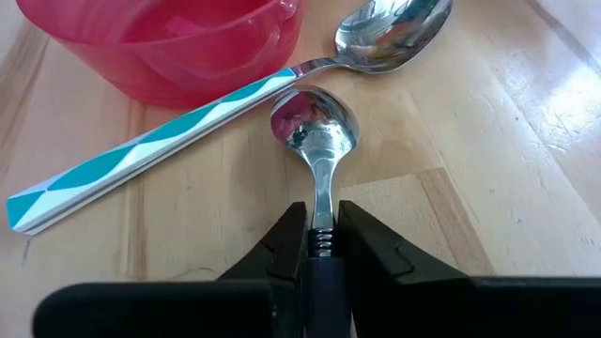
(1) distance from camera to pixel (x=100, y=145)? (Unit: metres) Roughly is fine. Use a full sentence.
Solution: The distance between the lens and pixel (x=100, y=145) is 0.12m.
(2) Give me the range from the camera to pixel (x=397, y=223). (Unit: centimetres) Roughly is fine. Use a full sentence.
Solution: Pixel (x=397, y=223) has a depth from the camera of 11cm.
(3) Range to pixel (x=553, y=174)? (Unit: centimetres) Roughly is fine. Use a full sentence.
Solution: The z-distance from the camera to pixel (x=553, y=174) is 11cm.
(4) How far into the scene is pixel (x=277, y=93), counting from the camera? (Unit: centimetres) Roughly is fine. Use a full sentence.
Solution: Pixel (x=277, y=93) lies at roughly 13cm from the camera.
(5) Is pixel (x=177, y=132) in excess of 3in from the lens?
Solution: Yes.
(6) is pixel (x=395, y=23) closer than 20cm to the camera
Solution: Yes.
